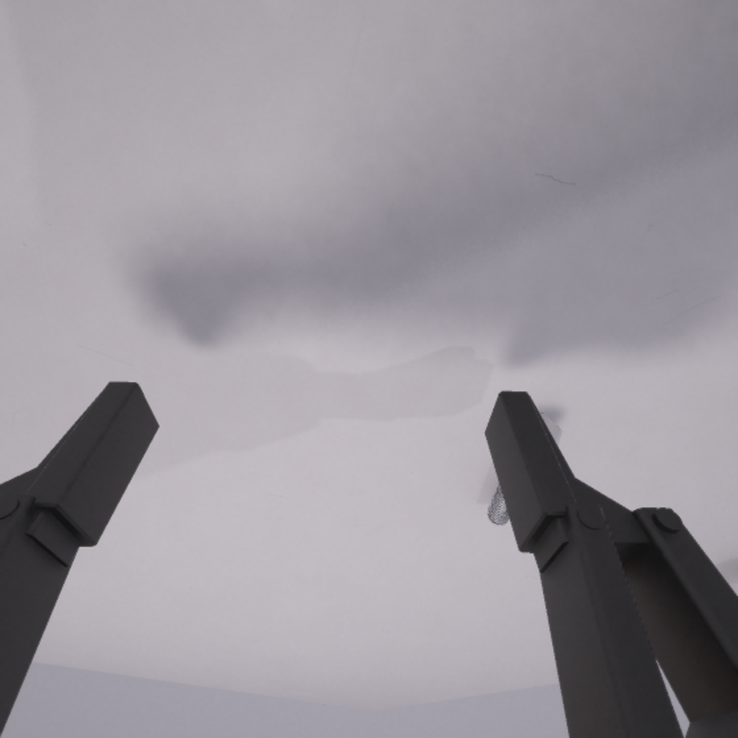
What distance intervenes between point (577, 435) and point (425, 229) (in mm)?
104

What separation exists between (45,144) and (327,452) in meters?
0.13

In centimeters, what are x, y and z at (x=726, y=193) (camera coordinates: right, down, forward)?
(8.2, -4.0, 8.8)

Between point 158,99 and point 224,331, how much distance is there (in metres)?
0.06

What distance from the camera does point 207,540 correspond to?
0.767 feet

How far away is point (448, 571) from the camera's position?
247 millimetres

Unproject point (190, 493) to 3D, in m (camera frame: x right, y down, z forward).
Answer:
(-0.091, 0.063, 0.195)

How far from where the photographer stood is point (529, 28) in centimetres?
7.0

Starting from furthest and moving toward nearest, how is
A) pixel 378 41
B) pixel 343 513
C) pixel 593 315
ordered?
pixel 343 513, pixel 593 315, pixel 378 41

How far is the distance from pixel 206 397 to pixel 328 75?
11.1 centimetres

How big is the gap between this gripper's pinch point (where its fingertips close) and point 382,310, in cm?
3.4

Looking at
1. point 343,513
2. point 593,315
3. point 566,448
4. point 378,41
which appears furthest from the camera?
point 343,513

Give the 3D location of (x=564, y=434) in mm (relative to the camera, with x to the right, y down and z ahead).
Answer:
(76, 25, 148)

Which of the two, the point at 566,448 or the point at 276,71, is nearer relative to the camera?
the point at 276,71

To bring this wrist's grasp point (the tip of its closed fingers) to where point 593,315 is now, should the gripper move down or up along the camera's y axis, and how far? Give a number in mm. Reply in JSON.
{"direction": "up", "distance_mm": 27}

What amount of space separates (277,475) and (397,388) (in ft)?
0.26

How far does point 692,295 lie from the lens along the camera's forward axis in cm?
10.6

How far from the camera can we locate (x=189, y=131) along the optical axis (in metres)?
0.08

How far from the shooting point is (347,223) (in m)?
0.10

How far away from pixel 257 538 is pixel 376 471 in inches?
4.11

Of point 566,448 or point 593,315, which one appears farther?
point 566,448

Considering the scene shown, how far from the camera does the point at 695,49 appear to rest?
0.234 ft

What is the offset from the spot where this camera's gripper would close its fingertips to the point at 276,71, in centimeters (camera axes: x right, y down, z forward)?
(-0.6, -7.1, -2.8)

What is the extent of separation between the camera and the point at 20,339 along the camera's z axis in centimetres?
12.9

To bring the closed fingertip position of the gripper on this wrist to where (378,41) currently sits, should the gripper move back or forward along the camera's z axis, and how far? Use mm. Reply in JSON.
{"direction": "back", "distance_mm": 32}

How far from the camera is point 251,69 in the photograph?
77 millimetres

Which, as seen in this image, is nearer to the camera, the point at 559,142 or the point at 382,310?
the point at 559,142
